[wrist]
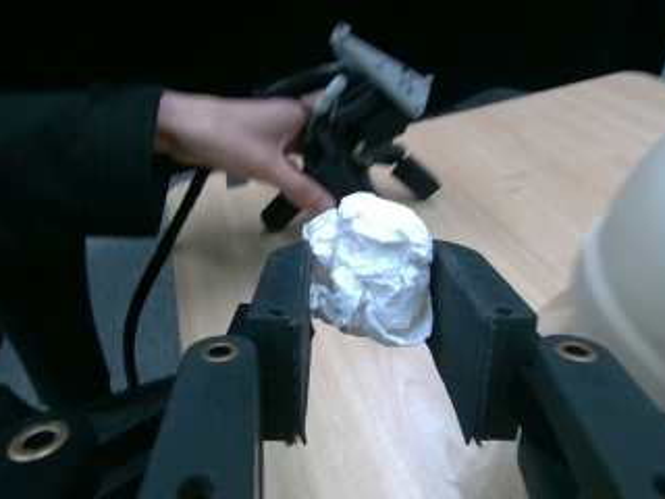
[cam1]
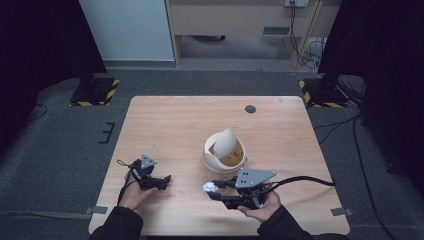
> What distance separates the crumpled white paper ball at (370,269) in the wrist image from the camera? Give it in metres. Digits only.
0.094
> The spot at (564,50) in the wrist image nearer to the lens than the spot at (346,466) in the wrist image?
No
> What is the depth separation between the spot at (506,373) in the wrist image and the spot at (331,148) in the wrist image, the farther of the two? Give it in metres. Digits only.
0.225
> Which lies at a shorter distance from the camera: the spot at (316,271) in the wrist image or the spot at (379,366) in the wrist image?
spot at (316,271) in the wrist image
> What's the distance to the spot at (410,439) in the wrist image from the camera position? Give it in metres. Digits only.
0.237
